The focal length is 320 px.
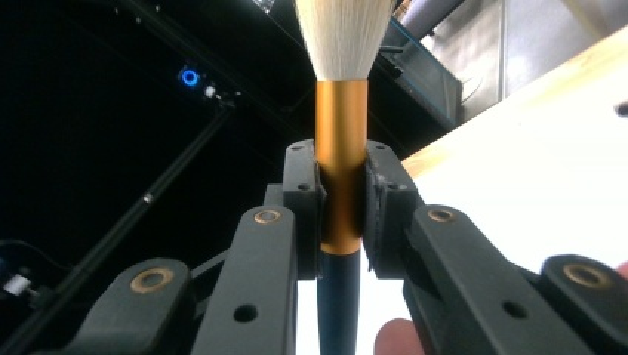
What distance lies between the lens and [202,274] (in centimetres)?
6.7

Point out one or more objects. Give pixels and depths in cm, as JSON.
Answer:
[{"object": "brush", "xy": [341, 184], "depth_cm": 9.6}]

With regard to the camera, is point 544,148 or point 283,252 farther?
point 544,148

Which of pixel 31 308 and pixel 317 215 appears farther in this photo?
pixel 31 308

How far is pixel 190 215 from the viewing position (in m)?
1.203

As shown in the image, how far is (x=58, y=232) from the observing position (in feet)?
3.300

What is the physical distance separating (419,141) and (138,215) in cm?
120.5

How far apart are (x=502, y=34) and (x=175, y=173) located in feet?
7.431

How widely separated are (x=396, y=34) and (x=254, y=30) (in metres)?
0.863

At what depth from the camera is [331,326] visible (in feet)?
0.370

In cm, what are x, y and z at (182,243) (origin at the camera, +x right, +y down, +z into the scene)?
(-46.9, 23.8, 115.3)

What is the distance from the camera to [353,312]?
0.369 feet

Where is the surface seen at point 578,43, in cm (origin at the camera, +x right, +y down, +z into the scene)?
(123.6, -62.5, 149.2)

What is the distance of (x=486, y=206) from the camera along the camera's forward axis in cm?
30.7

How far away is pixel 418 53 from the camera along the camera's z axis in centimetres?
184.1

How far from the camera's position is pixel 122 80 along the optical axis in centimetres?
124.4

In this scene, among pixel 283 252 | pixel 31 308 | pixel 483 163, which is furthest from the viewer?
pixel 31 308

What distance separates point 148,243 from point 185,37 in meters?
0.841
